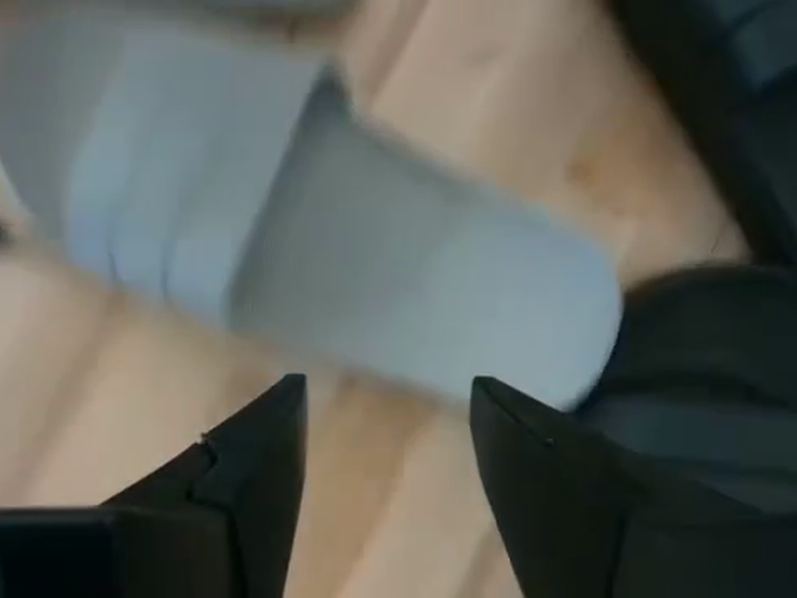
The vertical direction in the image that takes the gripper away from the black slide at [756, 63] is down.
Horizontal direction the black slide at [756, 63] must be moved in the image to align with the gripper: left.
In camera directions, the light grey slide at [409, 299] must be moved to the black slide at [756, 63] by 0.11 metres to the right, 0.08 metres up and 0.02 metres back.
